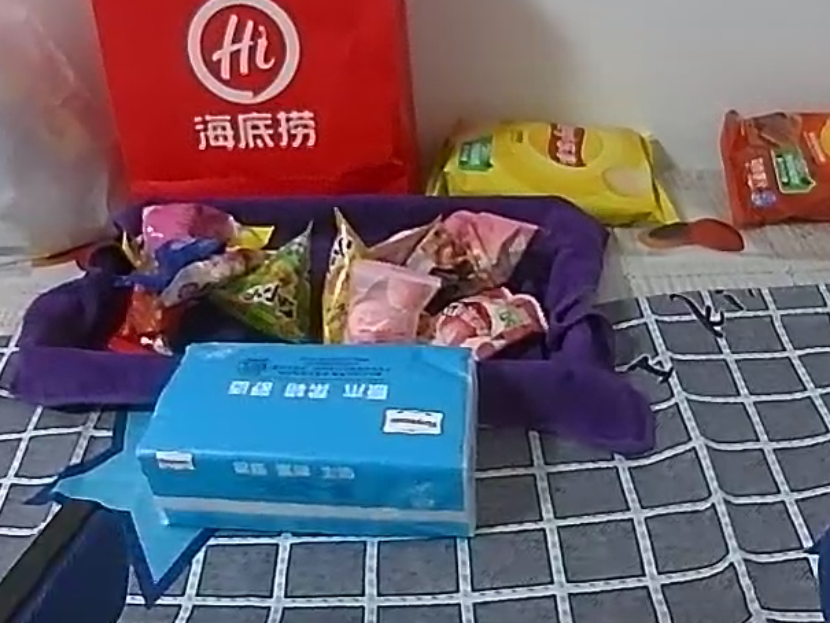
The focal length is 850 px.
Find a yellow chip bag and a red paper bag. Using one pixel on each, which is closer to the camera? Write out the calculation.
Yellow chip bag: at (583, 163), depth ~ 65.4 cm
Red paper bag: at (249, 3), depth ~ 55.3 cm
Comparison: 55.3 < 65.4
Closer: red paper bag
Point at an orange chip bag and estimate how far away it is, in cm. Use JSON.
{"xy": [789, 163], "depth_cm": 65.1}
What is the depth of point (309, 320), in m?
0.527
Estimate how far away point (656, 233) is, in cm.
63.7
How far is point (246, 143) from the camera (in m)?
0.612
